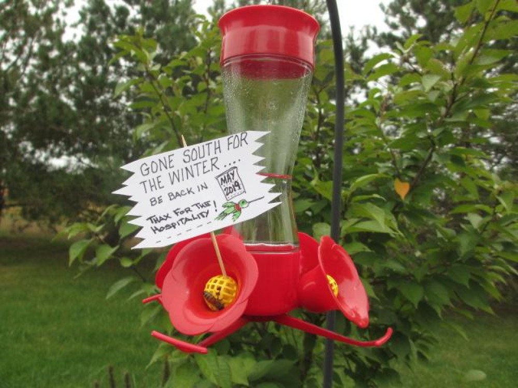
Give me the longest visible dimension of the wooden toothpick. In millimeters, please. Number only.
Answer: 72
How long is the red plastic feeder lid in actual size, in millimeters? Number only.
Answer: 49
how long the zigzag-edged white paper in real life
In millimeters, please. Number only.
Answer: 69
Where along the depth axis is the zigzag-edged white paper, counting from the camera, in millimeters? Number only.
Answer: 366
